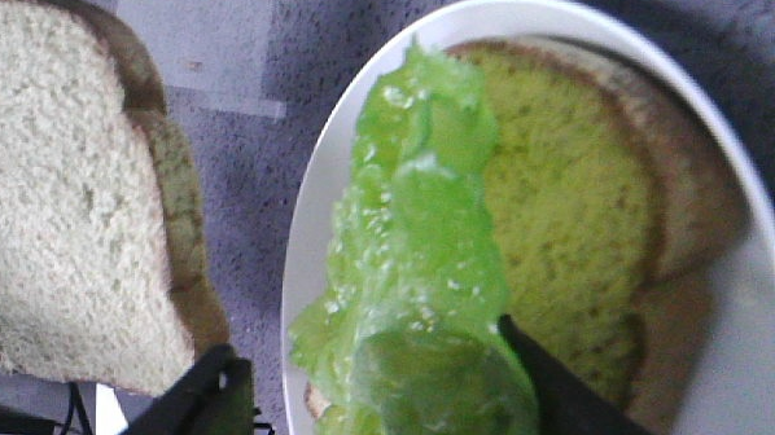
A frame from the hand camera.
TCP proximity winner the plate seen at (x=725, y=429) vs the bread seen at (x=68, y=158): The plate
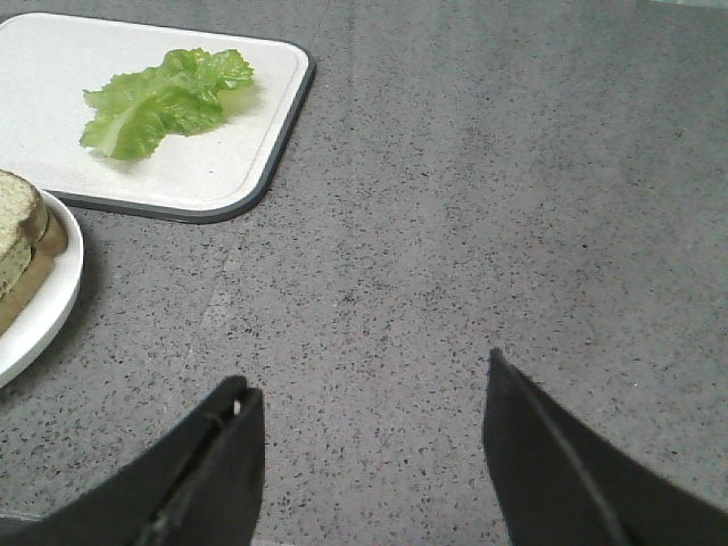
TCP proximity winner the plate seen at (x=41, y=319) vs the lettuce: The plate
